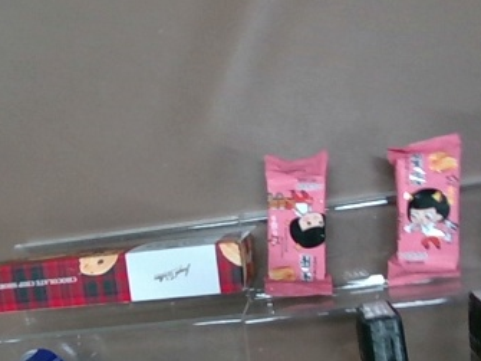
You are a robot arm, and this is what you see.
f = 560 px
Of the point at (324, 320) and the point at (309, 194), the point at (324, 320) is lower.
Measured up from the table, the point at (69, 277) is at 113 mm.
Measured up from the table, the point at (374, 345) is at 145 mm.
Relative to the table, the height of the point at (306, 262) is 66 mm.
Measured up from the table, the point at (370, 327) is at 146 mm.
